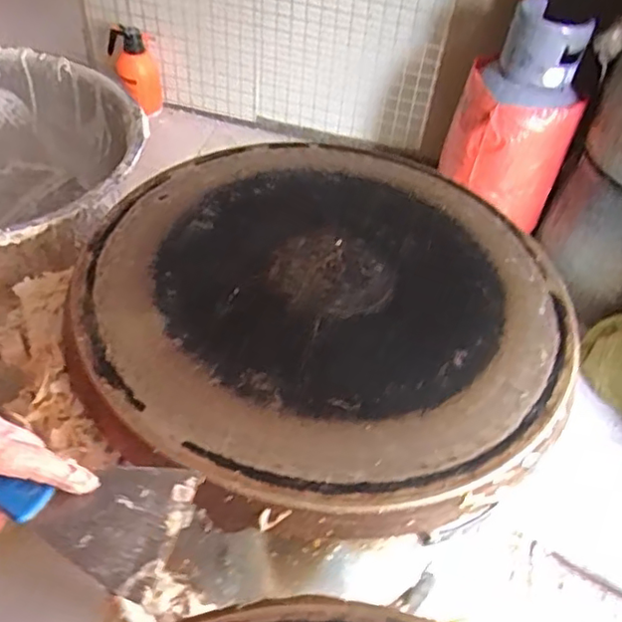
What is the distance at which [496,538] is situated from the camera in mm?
1145

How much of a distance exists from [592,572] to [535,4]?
1170 millimetres

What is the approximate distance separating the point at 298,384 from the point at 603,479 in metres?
0.91

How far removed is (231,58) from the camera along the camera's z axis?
184.5cm

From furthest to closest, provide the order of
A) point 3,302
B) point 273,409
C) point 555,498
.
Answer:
point 555,498, point 3,302, point 273,409

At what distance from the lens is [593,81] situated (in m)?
1.30

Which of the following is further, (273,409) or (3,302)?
(3,302)

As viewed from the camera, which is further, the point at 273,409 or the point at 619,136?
the point at 619,136

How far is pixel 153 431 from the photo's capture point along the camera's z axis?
22.13 inches

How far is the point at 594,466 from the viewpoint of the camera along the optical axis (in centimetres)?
122.2

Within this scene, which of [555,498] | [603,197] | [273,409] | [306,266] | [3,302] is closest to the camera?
[273,409]

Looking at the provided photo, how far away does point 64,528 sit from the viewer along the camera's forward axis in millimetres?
388

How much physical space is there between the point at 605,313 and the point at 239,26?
126.9cm

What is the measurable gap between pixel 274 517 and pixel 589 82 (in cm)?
120.0

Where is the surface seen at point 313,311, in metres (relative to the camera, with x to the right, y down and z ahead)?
(0.004, 0.002, 0.668)

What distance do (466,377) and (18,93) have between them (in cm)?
91.0

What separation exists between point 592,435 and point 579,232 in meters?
0.48

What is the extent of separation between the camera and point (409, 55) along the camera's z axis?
1647 millimetres

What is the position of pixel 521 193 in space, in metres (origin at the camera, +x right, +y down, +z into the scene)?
(0.487, -0.269, 1.397)

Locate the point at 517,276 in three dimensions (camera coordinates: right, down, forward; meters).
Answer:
(0.251, -0.042, 0.731)

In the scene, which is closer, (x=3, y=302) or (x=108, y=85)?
(x=3, y=302)

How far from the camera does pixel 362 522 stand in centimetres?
53.2

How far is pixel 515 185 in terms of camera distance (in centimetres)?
140.0
